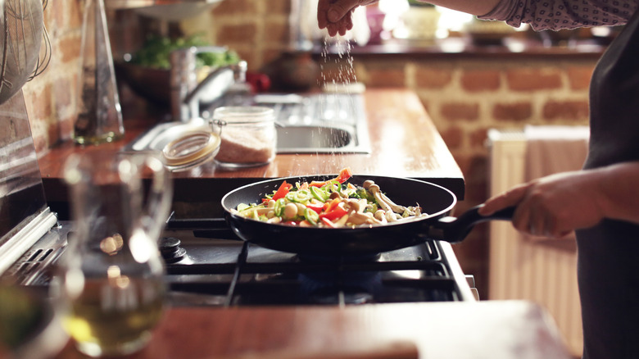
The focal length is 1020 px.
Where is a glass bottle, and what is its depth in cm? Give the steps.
Location: (112, 254)
Edges: (106, 354), (119, 159)
Apparent span = √((119 - 106)² + (354 - 159)²) = 195 px
Physical span ≈ 18.4 cm
Depth = focal length · physical span / apparent span = 1020 · 18.4 / 195 = 96.2 cm
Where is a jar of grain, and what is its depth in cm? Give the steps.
Location: (245, 135)
Edges: (233, 106), (258, 165)
Apparent span = √((258 - 233)² + (165 - 106)²) = 64 px
Physical span ≈ 10.1 cm
Depth = focal length · physical span / apparent span = 1020 · 10.1 / 64 = 161.0 cm
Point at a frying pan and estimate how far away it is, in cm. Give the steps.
Location: (367, 234)
Edges: (227, 221), (509, 216)
Apparent span = √((509 - 227)² + (221 - 216)²) = 282 px
Physical span ≈ 33.2 cm
Depth = focal length · physical span / apparent span = 1020 · 33.2 / 282 = 120.1 cm
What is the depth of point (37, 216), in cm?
136.0
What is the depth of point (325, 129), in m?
1.939
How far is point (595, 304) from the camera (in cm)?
130.1
